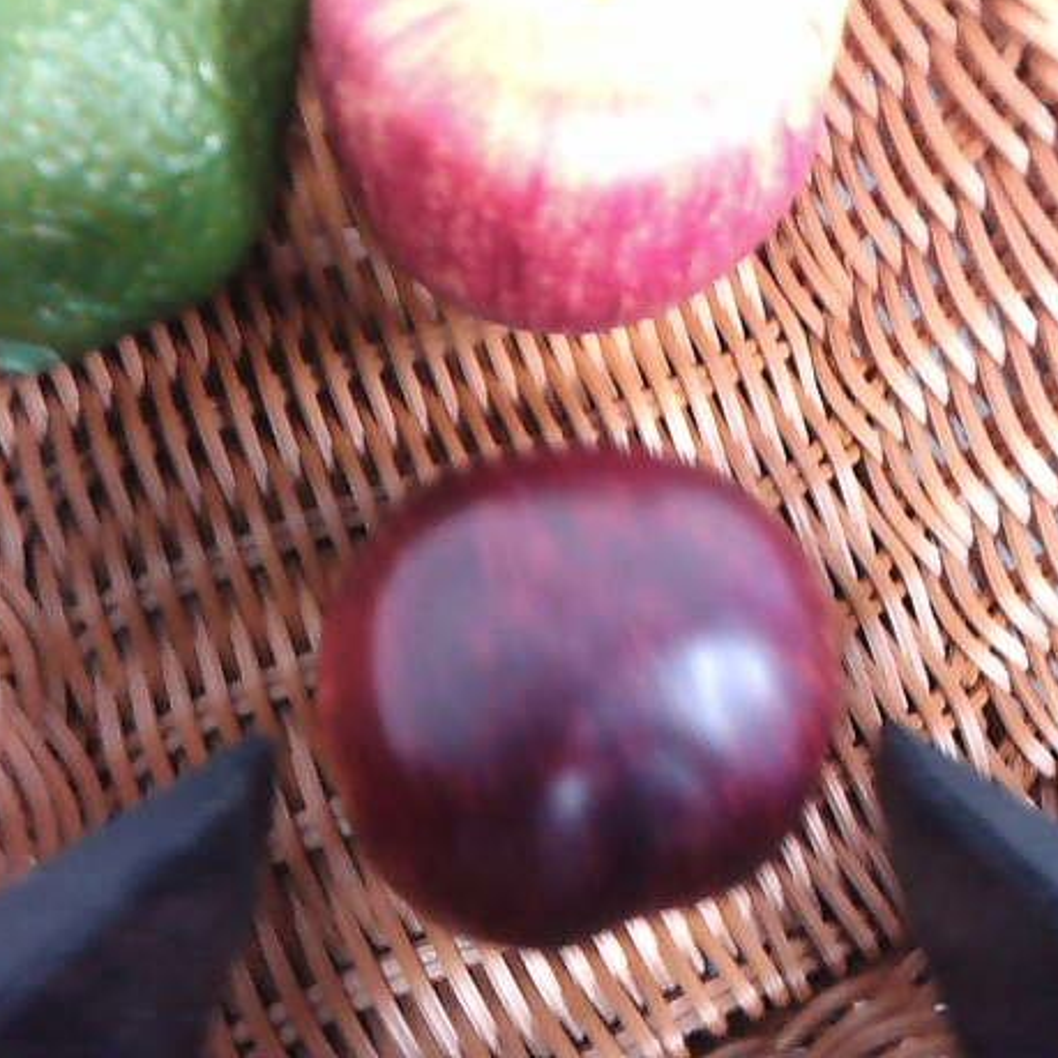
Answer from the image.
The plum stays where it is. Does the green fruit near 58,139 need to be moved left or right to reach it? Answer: Right
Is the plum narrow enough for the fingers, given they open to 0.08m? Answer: Yes
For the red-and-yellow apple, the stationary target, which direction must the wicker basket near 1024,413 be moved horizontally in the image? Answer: Left
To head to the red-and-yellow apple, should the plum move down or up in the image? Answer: Up
